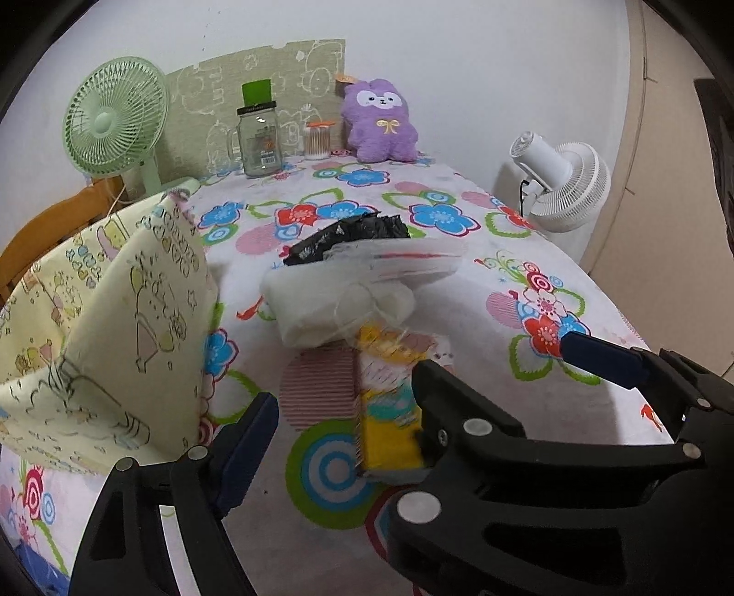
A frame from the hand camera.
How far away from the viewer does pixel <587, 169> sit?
about 46.1 cm

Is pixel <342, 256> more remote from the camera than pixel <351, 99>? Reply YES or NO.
NO

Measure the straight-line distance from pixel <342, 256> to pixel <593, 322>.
about 21.8 cm

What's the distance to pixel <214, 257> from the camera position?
about 25.4 cm

